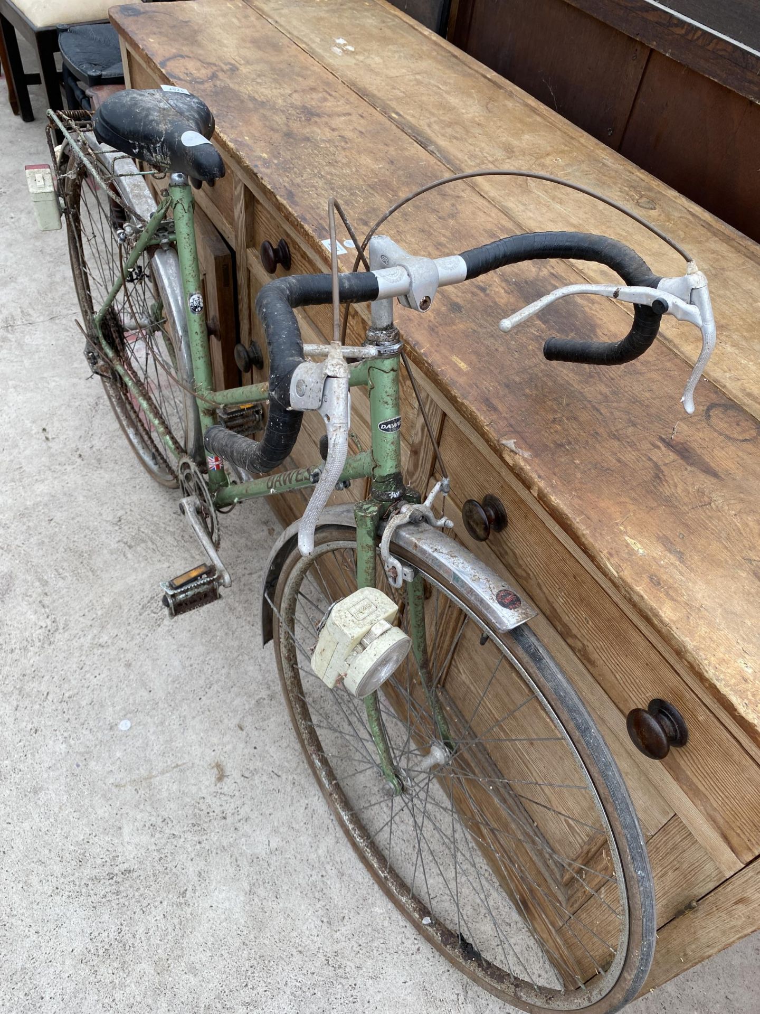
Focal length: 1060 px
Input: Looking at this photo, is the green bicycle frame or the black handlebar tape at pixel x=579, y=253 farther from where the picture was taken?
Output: The green bicycle frame.
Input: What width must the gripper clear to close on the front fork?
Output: 95 mm.
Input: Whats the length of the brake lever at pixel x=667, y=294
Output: 173 mm.
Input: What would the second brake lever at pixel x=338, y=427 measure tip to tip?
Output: 162 mm.
